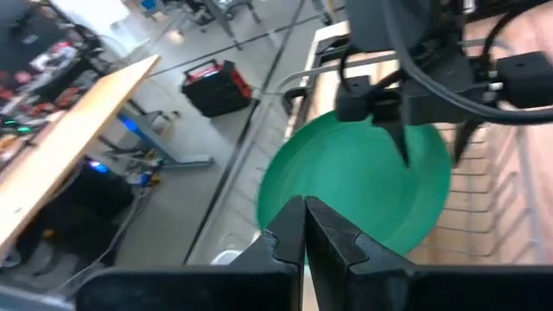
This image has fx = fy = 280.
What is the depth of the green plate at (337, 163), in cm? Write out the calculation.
Physical span ≈ 24.3 cm
Edge pixels: (271, 162), (447, 195)
Span in the image = √((447 - 271)² + (195 - 162)²) = 179 px
Distance = focal length · physical span / span in the image = 280 · 24.3 / 179 = 38.0 cm
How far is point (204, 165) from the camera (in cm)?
219.6
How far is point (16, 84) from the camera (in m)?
2.139
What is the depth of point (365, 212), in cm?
34.9
